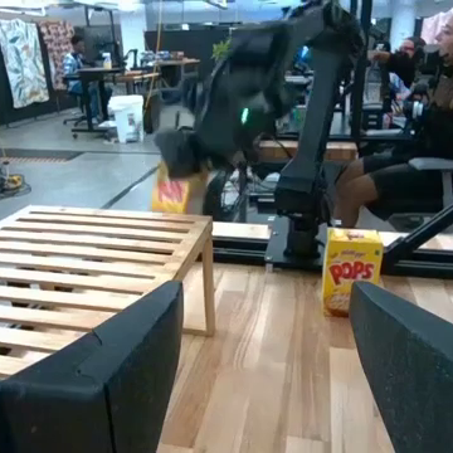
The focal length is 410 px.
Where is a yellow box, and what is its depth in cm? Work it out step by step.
Position in the image: (354, 251)
Endpoints: (323, 270), (378, 275)
Span in the image = sqrt((378 - 323)^2 + (275 - 270)^2) = 55 px
Real span ≈ 7.5 cm
Distance from the camera = focal length * real span / span in the image = 410 * 7.5 / 55 = 55.9 cm
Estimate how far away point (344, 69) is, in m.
0.652
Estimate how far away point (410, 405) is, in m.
0.077
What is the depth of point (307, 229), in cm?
69.8
